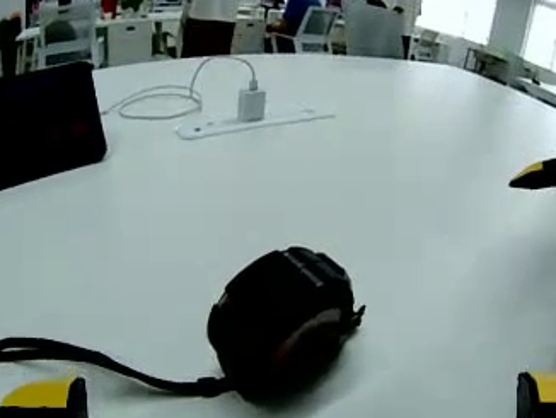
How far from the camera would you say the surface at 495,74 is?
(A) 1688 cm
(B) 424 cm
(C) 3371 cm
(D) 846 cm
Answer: B
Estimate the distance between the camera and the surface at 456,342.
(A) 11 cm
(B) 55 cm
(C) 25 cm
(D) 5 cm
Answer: C
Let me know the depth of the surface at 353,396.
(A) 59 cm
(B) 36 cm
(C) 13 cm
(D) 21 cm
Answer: D
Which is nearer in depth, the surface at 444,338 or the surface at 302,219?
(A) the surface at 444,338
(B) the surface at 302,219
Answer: A
